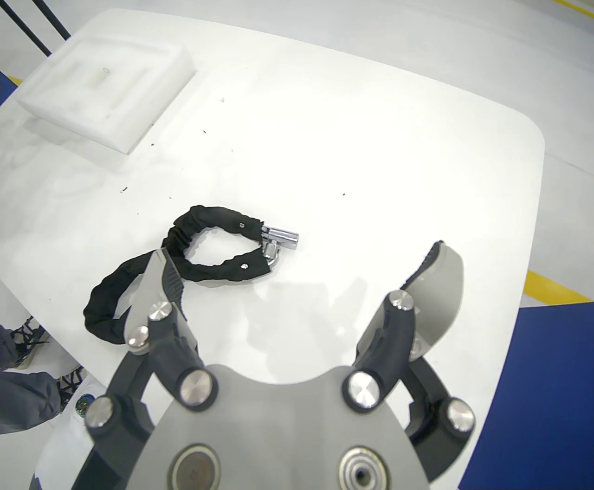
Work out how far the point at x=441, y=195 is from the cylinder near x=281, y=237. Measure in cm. It's about 21.5 centimetres.
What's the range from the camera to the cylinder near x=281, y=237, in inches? About 10.3 inches from the camera.
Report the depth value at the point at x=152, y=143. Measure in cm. Roughly 34.2 centimetres.
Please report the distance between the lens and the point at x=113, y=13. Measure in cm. Its depth is about 48.5 centimetres.
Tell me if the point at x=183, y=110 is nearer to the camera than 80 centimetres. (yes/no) Yes
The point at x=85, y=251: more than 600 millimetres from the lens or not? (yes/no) No
